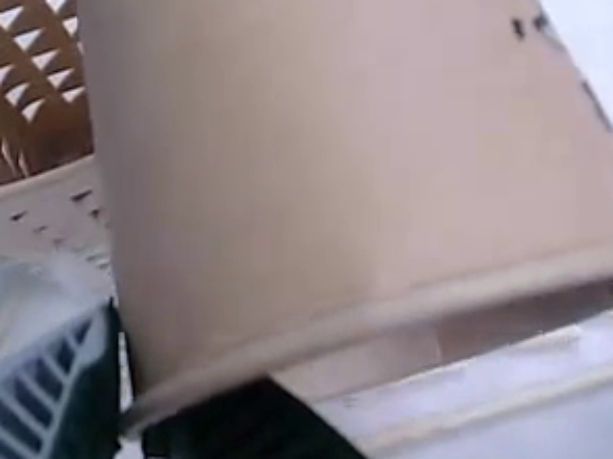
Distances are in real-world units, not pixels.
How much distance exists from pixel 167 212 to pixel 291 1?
0.03 meters

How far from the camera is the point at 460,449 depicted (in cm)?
32.5

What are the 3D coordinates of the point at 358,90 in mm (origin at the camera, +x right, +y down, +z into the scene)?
(6, -15, 102)

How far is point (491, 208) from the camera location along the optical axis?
3.83 inches

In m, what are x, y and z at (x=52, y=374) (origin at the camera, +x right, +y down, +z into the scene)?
(-0.030, 0.017, 0.110)

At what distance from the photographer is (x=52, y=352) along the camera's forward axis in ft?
0.38

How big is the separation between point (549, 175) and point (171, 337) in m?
0.04

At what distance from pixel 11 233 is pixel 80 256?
42 millimetres

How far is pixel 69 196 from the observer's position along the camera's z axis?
0.21 m

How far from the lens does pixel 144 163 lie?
115mm

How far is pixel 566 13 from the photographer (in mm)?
353

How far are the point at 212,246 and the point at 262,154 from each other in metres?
0.01

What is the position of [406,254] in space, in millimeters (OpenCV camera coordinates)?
(10, 2, 95)

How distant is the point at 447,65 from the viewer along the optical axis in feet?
0.34

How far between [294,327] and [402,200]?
1.7 cm

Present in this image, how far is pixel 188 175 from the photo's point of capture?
109 millimetres

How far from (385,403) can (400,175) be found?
24.0 cm

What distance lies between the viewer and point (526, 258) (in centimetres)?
9.5

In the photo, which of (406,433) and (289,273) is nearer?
(289,273)
